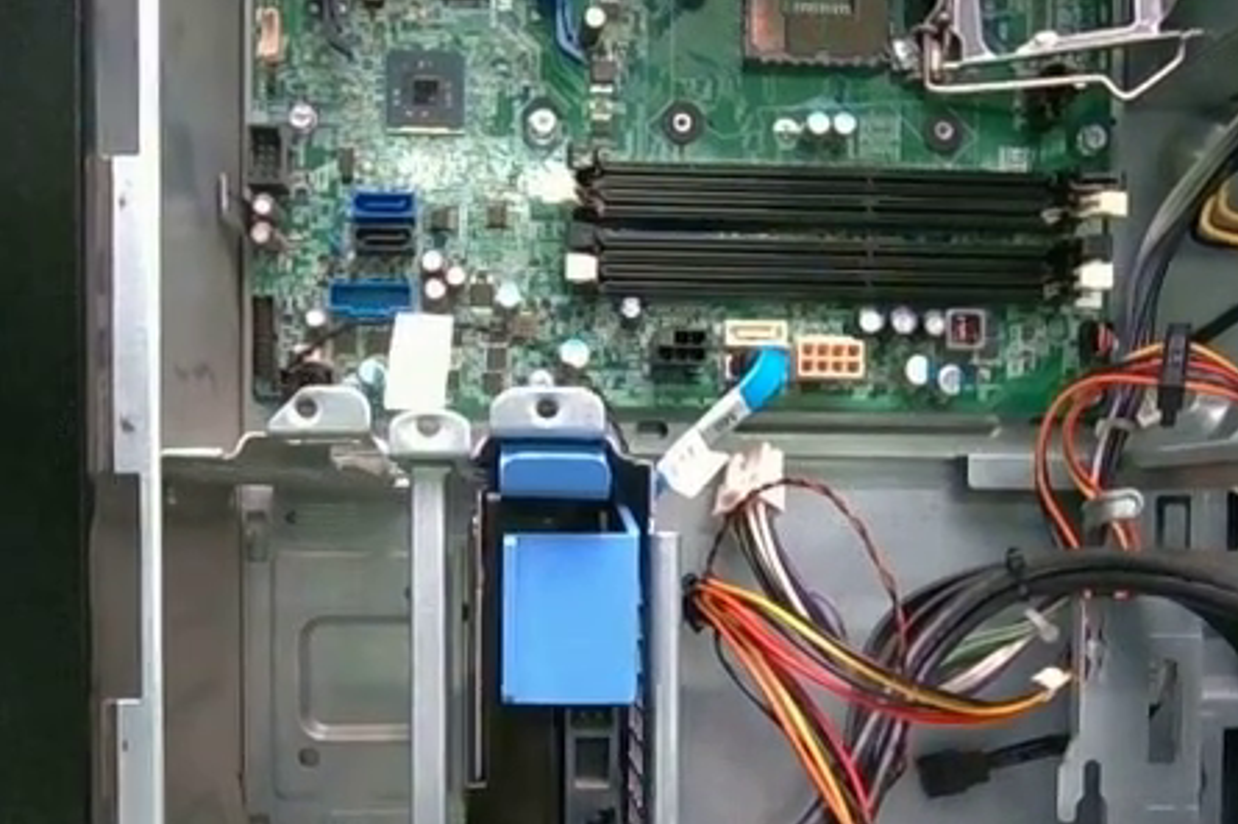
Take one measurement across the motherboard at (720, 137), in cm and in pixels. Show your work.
True span ≈ 24.3 cm
Edge pixels: (249, 135), (1111, 139)
Apparent span = √((1111 − 249)² + (139 − 135)²) = 862 px
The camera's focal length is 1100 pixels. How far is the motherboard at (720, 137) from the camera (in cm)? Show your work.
Depth = focal length × true span / apparent span = 1100 × 24.3 / 862 = 31.0 cm
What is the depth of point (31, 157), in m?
0.147
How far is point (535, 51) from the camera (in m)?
0.306
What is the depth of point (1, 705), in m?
0.149
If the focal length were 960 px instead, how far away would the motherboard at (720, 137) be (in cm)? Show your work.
Depth = focal length × true span / apparent span = 960 × 24.3 / 862 = 27.1 cm
